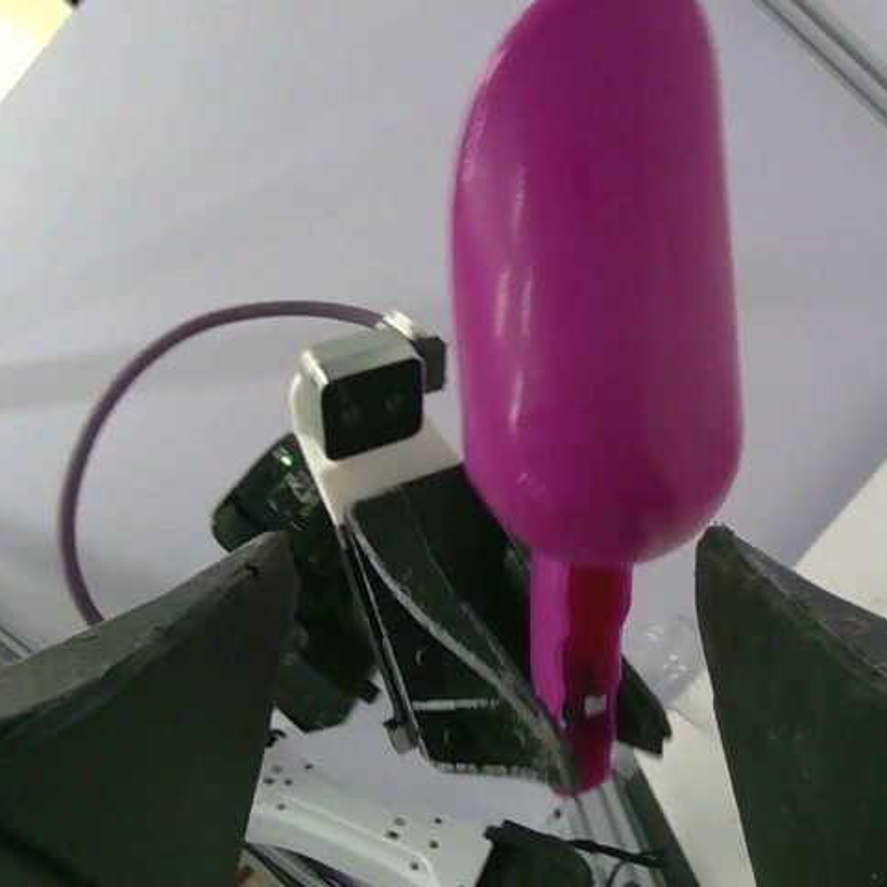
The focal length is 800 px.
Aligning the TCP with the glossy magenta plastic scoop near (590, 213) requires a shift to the right.
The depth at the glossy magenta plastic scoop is 5 in.
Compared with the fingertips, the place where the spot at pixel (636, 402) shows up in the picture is higher.
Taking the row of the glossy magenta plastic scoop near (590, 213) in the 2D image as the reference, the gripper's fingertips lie below it.
